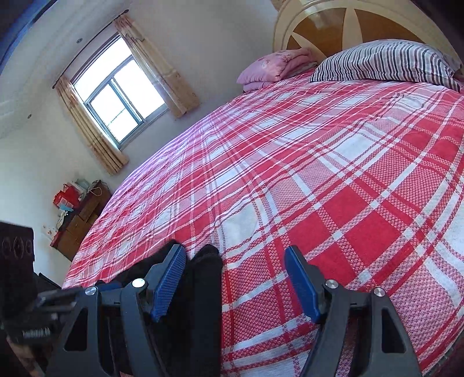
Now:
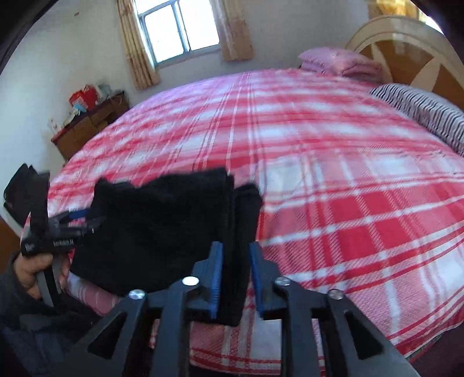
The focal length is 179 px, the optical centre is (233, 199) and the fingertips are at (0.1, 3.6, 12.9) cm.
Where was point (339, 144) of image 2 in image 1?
[289, 156]
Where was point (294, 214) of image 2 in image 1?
[256, 263]
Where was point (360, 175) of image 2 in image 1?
[317, 181]
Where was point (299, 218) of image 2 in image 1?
[261, 266]
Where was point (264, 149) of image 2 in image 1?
[220, 200]
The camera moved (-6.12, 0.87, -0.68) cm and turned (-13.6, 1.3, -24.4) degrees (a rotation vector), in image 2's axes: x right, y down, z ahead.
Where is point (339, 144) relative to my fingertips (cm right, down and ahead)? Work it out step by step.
Match in image 1: (289, 156)
Lens distortion: too large to triangulate
Depth by eye ≈ 24.3 cm
Right of the camera ≈ 17.1 cm
Down from the camera ≈ -9.0 cm
From the fingertips = (right, down, depth) - fingertips = (17.1, -9.0, 24.3) - (0.1, 3.6, 12.9) = (17.0, -12.6, 11.4) cm
Would closing now pinch that exact spot? no
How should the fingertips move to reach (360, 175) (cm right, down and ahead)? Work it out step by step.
Match in image 1: (317, 181)
Lens distortion: too large to triangulate
Depth by eye ≈ 17.5 cm
Right of the camera ≈ 15.3 cm
Down from the camera ≈ -3.0 cm
From the fingertips = (right, down, depth) - fingertips = (15.3, -3.0, 17.5) - (0.1, 3.6, 12.9) = (15.2, -6.6, 4.6) cm
Would closing now pinch that exact spot? no
